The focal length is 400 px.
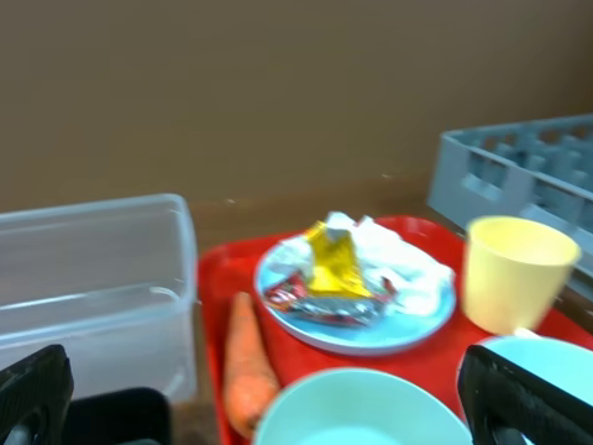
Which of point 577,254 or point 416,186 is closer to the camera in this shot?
point 577,254

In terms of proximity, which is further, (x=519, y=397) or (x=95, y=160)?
(x=95, y=160)

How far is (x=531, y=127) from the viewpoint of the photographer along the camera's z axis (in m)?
0.594

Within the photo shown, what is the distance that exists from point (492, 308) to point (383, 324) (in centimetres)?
8.9

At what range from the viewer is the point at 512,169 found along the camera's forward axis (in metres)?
0.444

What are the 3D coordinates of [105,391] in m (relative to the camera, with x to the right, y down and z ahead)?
(-0.129, 0.114, 0.260)

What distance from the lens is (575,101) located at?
2.470ft

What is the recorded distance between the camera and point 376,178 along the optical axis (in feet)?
2.220

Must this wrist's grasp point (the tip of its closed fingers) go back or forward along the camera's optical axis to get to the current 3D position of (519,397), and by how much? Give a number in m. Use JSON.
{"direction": "back", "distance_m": 0.019}

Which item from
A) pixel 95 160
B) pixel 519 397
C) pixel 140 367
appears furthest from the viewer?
pixel 95 160

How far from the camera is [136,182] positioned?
1.822 ft

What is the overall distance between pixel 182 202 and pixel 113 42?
0.823ft

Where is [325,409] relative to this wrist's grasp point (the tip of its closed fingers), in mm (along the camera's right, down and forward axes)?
(26, 87, 165)

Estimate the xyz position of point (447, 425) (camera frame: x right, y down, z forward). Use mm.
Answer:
(86, 117, 234)

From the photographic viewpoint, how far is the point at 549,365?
0.285 metres

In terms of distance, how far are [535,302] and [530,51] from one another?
0.525m

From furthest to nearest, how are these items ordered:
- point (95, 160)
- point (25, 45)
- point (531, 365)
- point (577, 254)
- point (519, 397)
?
point (95, 160) → point (25, 45) → point (577, 254) → point (531, 365) → point (519, 397)

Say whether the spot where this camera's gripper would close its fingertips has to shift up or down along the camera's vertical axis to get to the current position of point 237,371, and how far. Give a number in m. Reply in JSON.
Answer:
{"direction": "down", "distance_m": 0.068}

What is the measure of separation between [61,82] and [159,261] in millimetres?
270

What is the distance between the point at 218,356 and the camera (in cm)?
32.3

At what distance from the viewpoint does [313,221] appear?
54.6 centimetres

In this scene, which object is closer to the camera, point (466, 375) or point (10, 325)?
point (466, 375)

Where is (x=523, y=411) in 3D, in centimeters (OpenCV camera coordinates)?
(4.1, 3.4, 7.5)

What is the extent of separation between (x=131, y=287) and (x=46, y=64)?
29.4 centimetres

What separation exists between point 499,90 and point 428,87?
0.463 feet

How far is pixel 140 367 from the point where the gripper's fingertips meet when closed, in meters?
0.199

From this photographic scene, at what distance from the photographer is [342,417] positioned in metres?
0.265
